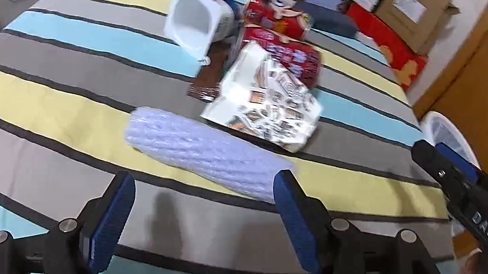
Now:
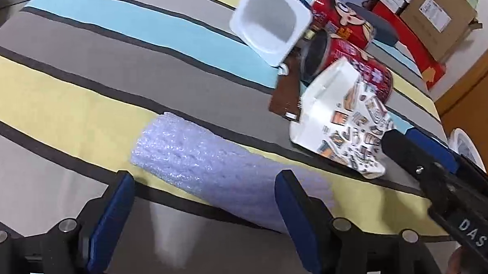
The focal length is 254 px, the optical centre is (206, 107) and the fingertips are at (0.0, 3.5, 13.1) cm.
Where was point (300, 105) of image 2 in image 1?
[219, 89]
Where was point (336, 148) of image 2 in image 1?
[249, 122]
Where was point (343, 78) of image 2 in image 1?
[250, 58]
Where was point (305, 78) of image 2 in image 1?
[228, 67]
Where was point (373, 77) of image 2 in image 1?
[294, 57]
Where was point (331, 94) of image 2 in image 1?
[243, 75]
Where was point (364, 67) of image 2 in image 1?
[283, 49]
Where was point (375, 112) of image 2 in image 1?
[287, 86]
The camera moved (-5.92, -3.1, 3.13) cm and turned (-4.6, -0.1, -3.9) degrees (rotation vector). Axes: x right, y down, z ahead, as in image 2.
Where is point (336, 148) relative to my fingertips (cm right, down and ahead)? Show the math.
In image 1: (249, 122)
Lens distortion: too large to triangulate
Estimated depth ~ 16.0 cm
Right of the camera ~ 9.1 cm
Down from the camera ~ 2.8 cm
Offset = (right, down, depth) - fingertips = (9.1, 2.8, 16.0) - (0.0, 3.5, 13.1) = (9.1, -0.7, 2.9) cm
Between the fingers? no
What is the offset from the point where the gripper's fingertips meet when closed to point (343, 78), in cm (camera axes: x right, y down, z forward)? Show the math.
In image 1: (250, 58)
Lens distortion: too large to triangulate
Estimated depth ~ 16.2 cm
Right of the camera ~ 9.8 cm
Down from the camera ~ -2.1 cm
Offset = (right, down, depth) - fingertips = (9.8, -2.1, 16.2) - (0.0, 3.5, 13.1) = (9.8, -5.6, 3.1) cm
Between the fingers? no
